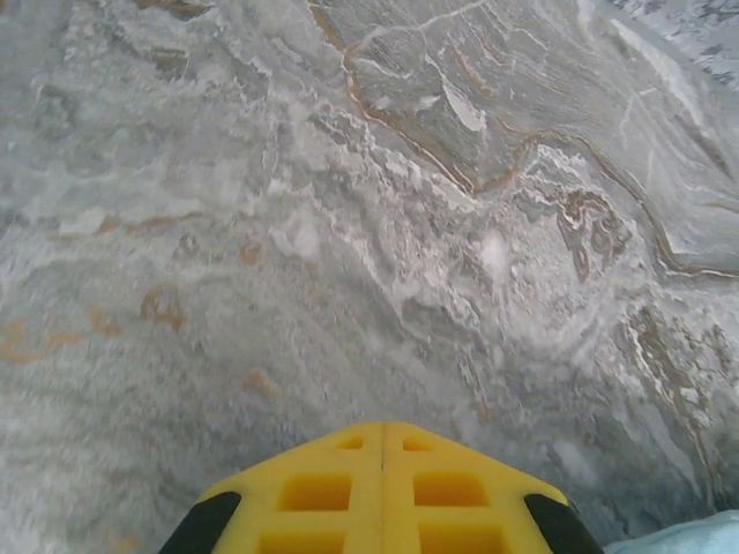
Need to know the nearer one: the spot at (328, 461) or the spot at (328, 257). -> the spot at (328, 461)
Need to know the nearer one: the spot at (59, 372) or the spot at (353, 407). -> the spot at (59, 372)
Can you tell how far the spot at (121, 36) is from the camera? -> roughly 15.3 centimeters
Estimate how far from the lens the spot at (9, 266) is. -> roughly 13.4 centimeters
